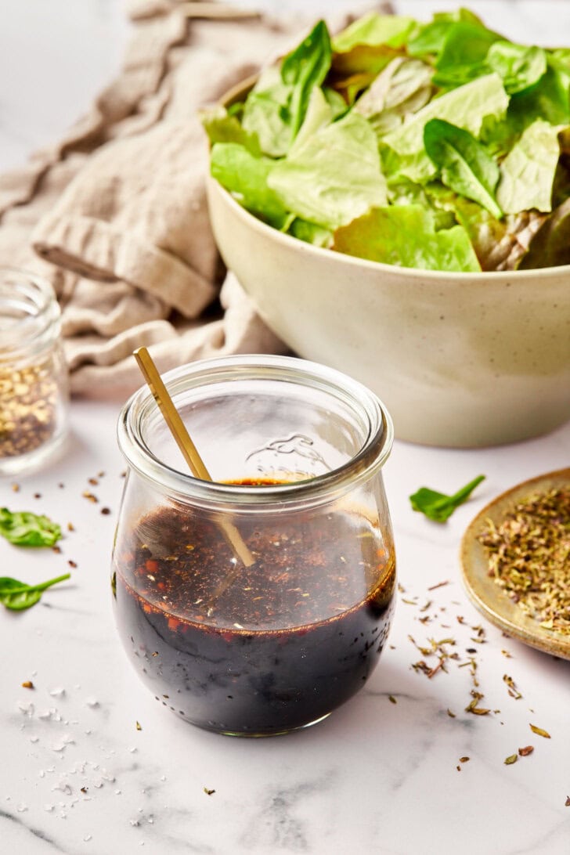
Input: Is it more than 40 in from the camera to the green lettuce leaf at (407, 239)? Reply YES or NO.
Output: NO
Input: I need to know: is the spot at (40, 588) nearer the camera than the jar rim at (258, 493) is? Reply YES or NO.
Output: NO
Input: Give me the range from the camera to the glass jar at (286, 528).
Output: 45.5 cm
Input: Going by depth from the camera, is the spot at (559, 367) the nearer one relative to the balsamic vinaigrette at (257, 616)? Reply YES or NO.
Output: NO
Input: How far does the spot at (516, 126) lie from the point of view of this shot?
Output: 61.7 cm
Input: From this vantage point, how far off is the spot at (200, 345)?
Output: 67.3 cm
